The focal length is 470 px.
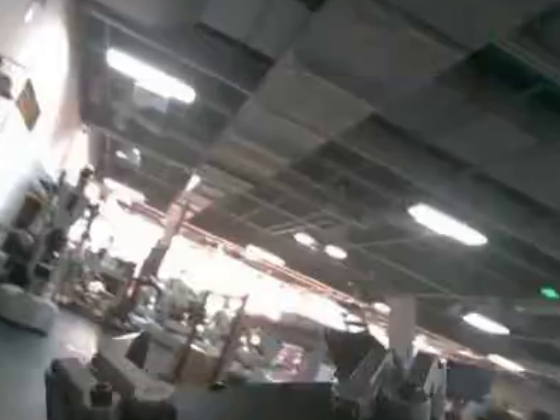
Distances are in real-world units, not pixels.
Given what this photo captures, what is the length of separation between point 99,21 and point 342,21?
129.83 inches

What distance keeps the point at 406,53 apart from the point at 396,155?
2.038 m

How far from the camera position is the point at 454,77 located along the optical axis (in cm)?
438.8

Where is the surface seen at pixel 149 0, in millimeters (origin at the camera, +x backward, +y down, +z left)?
(-4774, -2149, 1345)

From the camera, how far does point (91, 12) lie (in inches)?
206.12

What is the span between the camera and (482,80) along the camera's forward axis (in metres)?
4.404

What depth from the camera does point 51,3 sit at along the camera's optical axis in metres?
4.458

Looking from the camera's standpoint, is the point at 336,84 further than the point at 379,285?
No

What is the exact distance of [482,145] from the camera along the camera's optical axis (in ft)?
16.330

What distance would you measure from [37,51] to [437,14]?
12.330ft

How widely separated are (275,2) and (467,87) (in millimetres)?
1888

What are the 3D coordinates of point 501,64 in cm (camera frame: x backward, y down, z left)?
(-412.7, -118.1, -178.8)

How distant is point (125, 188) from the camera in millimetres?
8395

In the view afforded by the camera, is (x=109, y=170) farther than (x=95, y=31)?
Yes

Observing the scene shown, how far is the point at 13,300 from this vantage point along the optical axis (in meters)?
4.579

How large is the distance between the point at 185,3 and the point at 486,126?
3170 mm

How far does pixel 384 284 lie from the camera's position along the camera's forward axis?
8997mm

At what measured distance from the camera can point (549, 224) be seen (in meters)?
5.980

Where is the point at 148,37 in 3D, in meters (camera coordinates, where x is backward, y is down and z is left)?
(-5.314, -1.975, 1.516)

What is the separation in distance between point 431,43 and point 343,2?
2.241 feet
